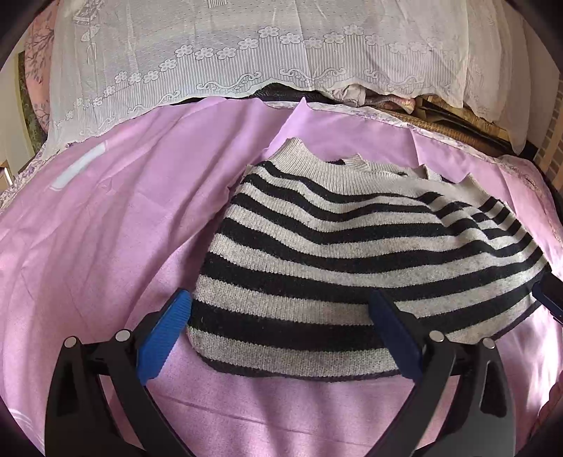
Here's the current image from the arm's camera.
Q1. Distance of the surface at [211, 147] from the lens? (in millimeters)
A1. Approx. 287 mm

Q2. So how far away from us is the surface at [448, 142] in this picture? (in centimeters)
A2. Approx. 34.4 cm

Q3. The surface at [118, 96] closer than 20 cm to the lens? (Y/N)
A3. N

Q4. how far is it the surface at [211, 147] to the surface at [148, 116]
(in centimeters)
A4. Approx. 30.0 cm

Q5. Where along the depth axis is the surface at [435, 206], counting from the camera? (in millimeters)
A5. Approx. 181 mm

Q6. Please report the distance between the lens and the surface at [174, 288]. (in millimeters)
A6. Approx. 120 mm

